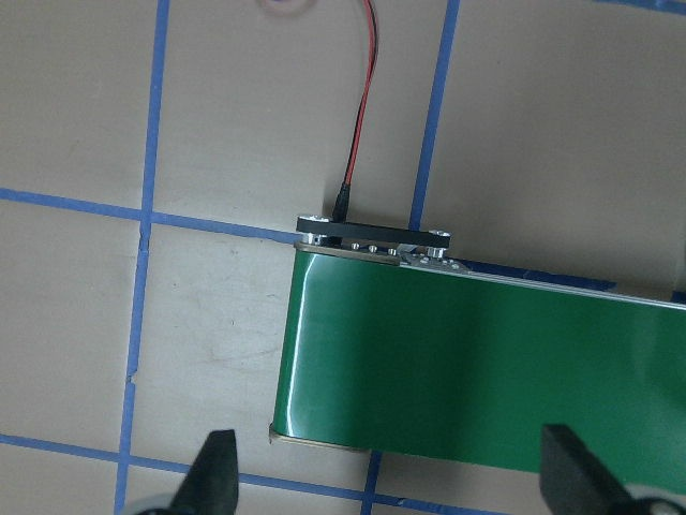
the depth at the spot at pixel (x=164, y=99)? Round it. Write numbers in words.
Forty-three centimetres

Kindly provide the distance between the spot at pixel (x=60, y=325) and the spot at pixel (x=224, y=141). Round it. Write numbers in words.
Twenty-three centimetres

please estimate depth for the spot at pixel (x=478, y=269)
Round it. Write numbers in words.
Forty-four centimetres

